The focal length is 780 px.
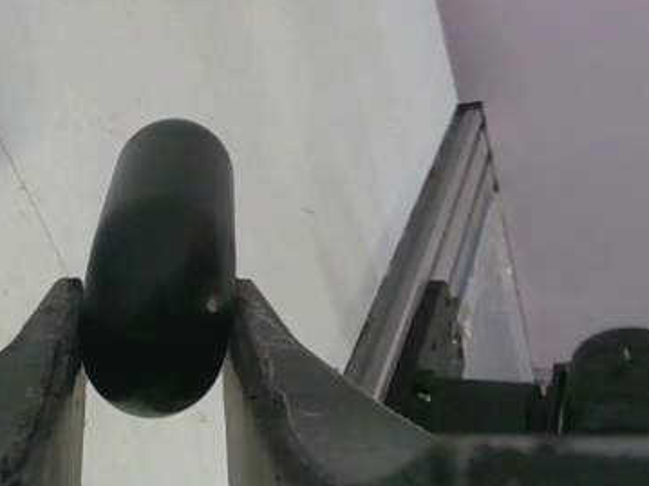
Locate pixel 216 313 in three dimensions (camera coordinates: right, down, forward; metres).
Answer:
(-0.017, 0.011, 0.121)

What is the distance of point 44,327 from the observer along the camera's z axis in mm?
110

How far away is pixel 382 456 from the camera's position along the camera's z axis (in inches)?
2.93

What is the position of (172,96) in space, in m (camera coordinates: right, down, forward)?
(-0.051, -0.049, 0.254)

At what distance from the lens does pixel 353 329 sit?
1.300 feet

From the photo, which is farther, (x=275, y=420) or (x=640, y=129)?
(x=640, y=129)

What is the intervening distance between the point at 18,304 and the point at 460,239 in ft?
1.39

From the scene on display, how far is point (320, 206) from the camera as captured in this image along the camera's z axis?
36.6 centimetres

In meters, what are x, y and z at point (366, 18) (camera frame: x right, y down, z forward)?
(0.021, -0.124, 0.436)

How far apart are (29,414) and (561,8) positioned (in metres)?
0.58

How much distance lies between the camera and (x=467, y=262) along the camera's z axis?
583 mm

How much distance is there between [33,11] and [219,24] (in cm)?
10.1

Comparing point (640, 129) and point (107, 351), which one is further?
point (640, 129)

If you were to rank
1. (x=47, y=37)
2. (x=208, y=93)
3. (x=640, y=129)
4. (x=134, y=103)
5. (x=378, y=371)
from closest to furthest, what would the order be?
(x=47, y=37)
(x=134, y=103)
(x=208, y=93)
(x=378, y=371)
(x=640, y=129)

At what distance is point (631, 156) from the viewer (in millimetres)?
649

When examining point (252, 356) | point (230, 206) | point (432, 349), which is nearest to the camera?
point (252, 356)

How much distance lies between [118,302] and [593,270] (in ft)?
2.15

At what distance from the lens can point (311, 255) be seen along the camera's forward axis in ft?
1.15

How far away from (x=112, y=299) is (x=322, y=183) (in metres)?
0.26

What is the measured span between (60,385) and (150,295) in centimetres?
2.7

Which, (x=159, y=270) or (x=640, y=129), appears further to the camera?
(x=640, y=129)

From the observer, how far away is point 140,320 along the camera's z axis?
11.3 cm

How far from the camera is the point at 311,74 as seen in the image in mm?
365
